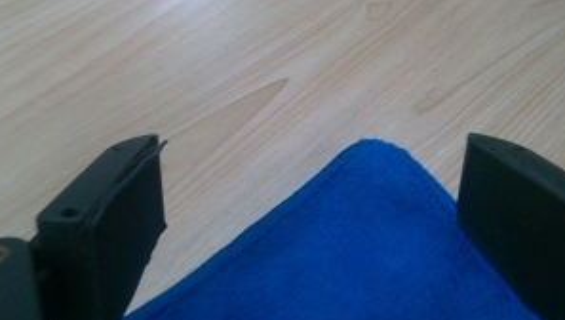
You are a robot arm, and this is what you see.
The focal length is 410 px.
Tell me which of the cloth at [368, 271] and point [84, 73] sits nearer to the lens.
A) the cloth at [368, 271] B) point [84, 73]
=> A)
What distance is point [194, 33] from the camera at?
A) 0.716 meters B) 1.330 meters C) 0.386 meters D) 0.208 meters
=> D)
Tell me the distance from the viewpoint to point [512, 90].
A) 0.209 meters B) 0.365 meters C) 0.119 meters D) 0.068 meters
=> A)
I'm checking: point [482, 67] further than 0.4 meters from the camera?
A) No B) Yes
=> A)
